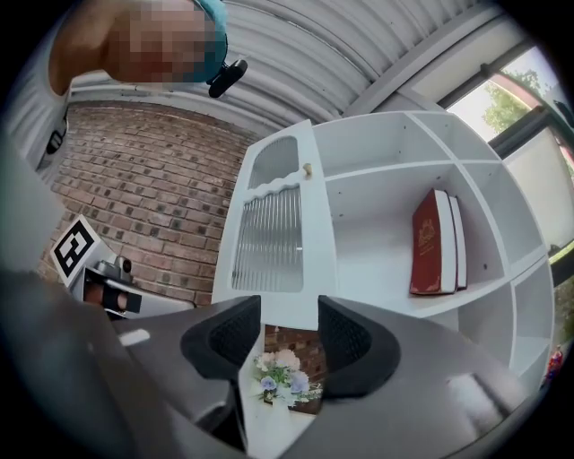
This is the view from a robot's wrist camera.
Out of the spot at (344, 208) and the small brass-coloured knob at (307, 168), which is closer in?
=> Pretty sure it's the small brass-coloured knob at (307, 168).
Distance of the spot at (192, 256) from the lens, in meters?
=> Estimated at 0.509 meters.
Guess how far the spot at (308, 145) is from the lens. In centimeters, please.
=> I'd say 36.7 centimeters.
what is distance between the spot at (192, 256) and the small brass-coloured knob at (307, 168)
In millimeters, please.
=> About 566 millimeters.
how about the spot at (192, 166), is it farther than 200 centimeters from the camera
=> No
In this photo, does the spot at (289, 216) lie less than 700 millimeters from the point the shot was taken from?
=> Yes
